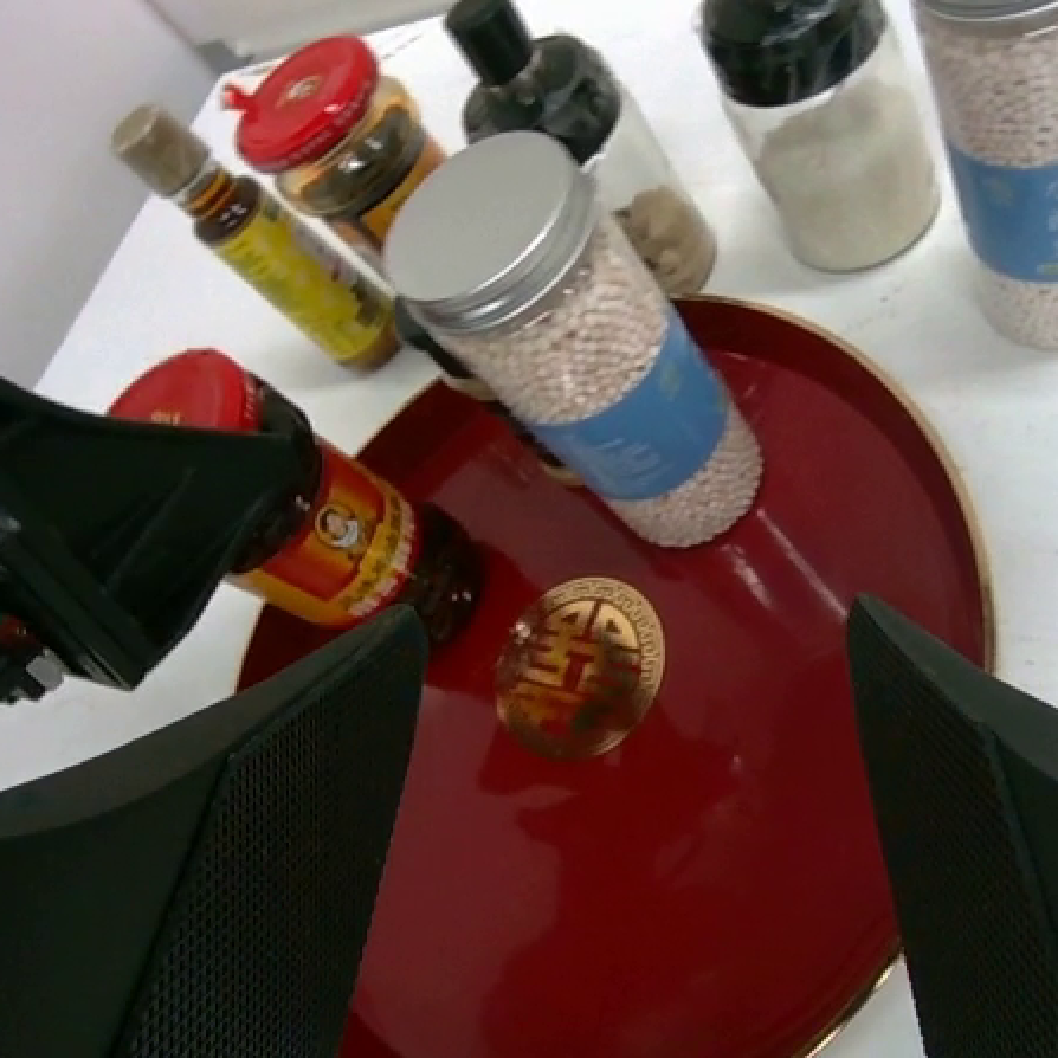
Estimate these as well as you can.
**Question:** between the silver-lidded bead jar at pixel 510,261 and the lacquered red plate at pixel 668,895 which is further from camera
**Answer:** lacquered red plate

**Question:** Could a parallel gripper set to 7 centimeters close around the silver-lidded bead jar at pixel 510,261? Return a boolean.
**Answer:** True

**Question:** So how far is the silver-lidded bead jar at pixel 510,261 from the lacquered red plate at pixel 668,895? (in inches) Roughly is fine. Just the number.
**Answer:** 8

